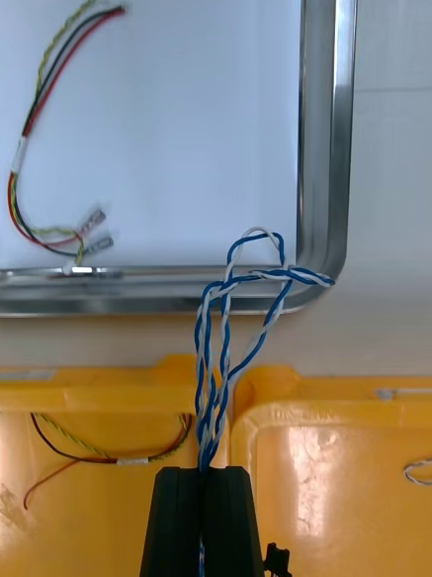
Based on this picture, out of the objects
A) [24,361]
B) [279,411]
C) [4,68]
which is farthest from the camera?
[24,361]

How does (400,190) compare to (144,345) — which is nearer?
(400,190)

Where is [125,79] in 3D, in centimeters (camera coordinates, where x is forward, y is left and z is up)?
(23.6, 5.6, 12.8)

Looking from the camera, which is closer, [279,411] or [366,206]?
[279,411]

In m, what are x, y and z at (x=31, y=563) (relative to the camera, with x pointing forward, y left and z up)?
(0.320, 0.156, -0.232)

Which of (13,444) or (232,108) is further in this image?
(13,444)

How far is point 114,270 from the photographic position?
26.2 cm

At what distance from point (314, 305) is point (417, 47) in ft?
0.550

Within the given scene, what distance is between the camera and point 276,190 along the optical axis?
0.823ft

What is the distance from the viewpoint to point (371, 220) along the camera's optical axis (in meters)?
0.257

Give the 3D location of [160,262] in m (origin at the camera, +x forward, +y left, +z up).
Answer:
(0.262, 0.037, 0.017)

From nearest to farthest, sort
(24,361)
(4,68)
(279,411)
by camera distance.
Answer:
(279,411)
(4,68)
(24,361)

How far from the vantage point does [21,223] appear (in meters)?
0.257

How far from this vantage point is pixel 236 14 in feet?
0.748

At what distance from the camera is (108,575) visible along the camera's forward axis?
0.322m

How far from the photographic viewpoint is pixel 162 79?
0.775 ft

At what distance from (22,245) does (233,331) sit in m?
0.157

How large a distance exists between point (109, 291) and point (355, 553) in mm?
283

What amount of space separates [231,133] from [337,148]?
0.216ft

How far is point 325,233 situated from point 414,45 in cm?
12.5

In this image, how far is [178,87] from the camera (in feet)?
0.778

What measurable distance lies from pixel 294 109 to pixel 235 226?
79 mm

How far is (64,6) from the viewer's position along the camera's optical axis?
0.747 feet
